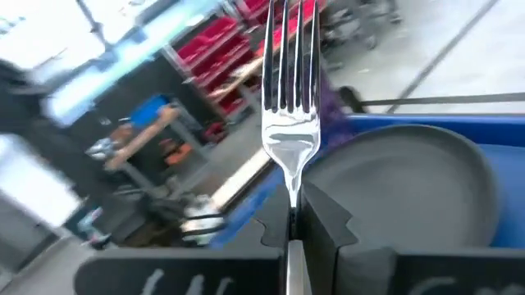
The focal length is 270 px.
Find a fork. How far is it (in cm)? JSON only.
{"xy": [290, 125], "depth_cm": 12.5}
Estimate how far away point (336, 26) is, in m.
3.706
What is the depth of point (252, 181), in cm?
54.2
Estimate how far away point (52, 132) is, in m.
0.383
